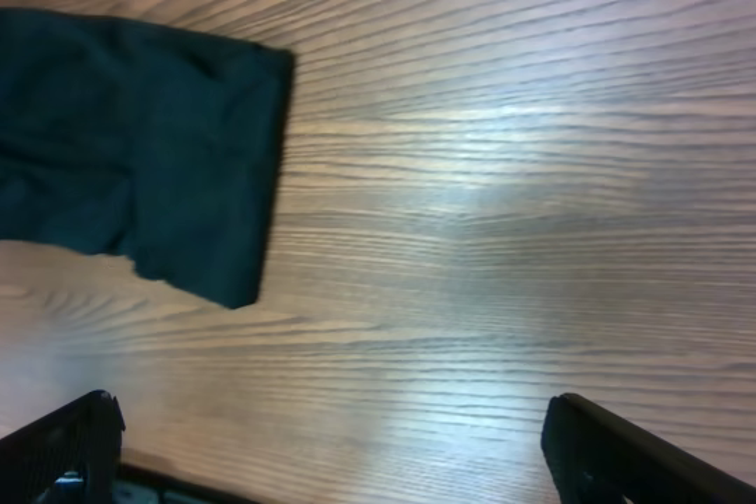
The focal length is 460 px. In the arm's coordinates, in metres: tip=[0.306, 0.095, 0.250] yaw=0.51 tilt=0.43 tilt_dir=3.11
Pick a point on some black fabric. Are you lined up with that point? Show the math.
Black fabric: at (91, 125)
Going straight down, the gripper lands at: (462, 229)
Offset right in the image ≈ -0.345 m
Offset up in the image ≈ 0.078 m
Image right, in the arm's axes = (cos(yaw), sin(yaw)) = (cos(0.51), sin(0.51)) = (0.873, 0.488)
Image up, in the arm's axes = (-sin(yaw), cos(yaw)) = (-0.488, 0.873)
Move = offset right * image right + offset up * image up = -0.345 * (0.873, 0.488) + 0.078 * (-0.488, 0.873) = (-0.339, -0.100) m
New position = tip + move = (0.306, 0.095) + (-0.339, -0.100) = (-0.033, -0.005) m
Distance to move = sqrt((-0.339)^2 + (-0.100)^2) = 0.353 m
Lined up (within 0.02 m)? 0.353 >= 0.02, so no
